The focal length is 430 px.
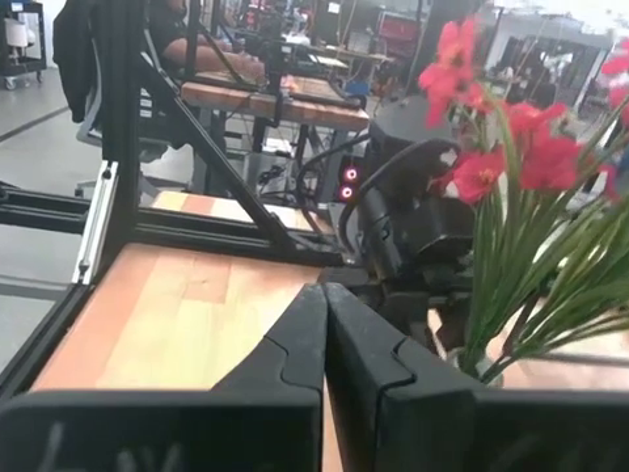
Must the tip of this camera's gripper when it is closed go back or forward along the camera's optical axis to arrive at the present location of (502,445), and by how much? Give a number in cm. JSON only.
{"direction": "back", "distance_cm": 7.3}

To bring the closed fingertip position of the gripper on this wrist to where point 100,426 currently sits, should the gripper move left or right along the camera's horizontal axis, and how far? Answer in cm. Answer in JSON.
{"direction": "left", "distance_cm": 1.9}

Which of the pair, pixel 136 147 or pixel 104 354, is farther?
pixel 136 147

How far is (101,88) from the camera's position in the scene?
45.7 cm

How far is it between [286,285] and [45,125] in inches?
139.93

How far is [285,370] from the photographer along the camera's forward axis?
0.063 metres

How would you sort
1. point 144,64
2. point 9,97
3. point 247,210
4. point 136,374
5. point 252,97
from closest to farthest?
point 136,374, point 144,64, point 247,210, point 252,97, point 9,97

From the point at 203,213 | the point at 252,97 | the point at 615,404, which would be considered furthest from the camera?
the point at 252,97

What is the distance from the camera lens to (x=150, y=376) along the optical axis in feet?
1.184

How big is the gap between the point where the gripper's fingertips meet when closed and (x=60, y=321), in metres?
0.374

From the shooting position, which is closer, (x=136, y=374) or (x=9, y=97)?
(x=136, y=374)

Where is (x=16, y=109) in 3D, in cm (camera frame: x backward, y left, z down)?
(-337.7, 251.5, -106.8)

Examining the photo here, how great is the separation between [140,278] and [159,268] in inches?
1.20

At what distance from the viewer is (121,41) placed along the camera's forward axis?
438 mm

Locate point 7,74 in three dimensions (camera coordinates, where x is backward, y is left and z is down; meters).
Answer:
(-3.688, 2.841, -1.499)

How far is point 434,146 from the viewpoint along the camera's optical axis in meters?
0.327

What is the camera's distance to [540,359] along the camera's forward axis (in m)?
0.502

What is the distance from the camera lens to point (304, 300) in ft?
0.302

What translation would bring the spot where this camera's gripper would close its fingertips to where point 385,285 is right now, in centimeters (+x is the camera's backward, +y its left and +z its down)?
(-21.7, -5.1, 1.9)

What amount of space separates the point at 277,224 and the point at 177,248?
13.6cm

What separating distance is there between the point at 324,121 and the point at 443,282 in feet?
4.631

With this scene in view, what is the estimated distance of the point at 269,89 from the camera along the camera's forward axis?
1726 millimetres

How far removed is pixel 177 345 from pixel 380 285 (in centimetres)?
20.6

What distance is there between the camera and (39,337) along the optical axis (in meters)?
0.363

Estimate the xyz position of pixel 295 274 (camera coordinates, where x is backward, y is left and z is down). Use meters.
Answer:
(-0.557, 0.026, 0.050)

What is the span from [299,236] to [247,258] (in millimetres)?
88

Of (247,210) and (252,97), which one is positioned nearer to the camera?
(247,210)
